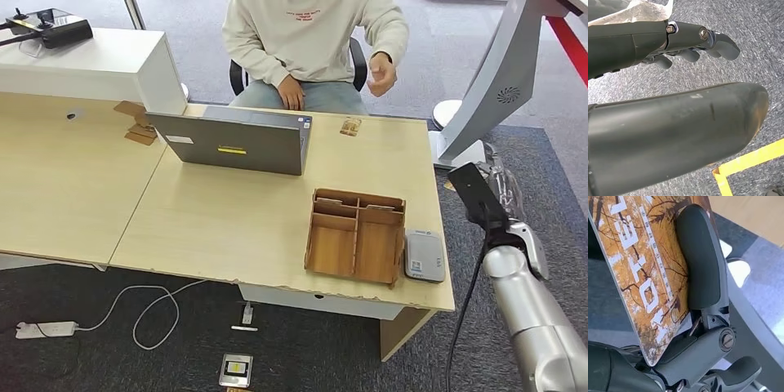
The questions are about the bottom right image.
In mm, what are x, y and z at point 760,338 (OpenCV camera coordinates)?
(309, 187, 1224)

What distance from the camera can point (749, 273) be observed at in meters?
2.047

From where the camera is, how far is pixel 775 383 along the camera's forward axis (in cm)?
112.0

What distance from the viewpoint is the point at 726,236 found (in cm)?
165.2

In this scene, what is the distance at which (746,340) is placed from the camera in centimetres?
123.1

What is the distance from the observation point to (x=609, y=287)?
5.061ft

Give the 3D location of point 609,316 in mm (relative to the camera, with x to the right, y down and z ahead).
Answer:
(-427, 129, 1716)

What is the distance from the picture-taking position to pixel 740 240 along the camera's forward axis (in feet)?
5.693

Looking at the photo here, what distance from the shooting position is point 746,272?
2.028 meters

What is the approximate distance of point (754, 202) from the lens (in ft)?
1.449

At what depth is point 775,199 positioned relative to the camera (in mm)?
457
